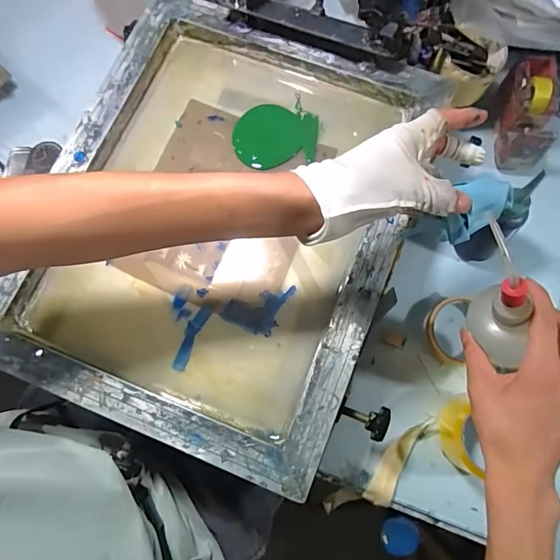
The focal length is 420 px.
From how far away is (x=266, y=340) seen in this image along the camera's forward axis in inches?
18.08

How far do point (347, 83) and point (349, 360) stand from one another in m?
0.340

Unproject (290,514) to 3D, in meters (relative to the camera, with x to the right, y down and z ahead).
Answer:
(0.032, 0.729, 1.274)

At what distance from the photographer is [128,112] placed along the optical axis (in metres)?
0.536

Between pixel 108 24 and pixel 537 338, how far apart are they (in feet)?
2.507

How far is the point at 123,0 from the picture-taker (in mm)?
638

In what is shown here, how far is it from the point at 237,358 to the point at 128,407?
0.391 ft

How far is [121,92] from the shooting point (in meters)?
0.531

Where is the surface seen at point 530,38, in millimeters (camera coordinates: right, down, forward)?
(309, -297, 520)

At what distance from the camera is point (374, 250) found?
451 mm

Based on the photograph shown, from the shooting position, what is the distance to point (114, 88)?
532mm

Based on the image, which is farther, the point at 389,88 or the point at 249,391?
the point at 389,88

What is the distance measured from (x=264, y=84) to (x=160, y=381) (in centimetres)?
38.5

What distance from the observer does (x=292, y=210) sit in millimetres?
317

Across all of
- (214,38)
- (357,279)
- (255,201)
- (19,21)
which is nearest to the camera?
(255,201)

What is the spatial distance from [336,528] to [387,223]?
110.1cm

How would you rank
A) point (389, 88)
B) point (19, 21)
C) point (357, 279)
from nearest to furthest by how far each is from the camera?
point (357, 279) → point (389, 88) → point (19, 21)

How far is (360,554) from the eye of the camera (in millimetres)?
1145

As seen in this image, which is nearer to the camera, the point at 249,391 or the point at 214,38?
the point at 249,391

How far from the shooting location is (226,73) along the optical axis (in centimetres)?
56.3

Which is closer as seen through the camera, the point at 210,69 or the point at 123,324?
the point at 123,324

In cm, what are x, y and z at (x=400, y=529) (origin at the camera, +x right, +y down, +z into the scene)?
(15.4, 31.9, 51.8)

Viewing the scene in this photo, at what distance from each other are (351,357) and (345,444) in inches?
6.23
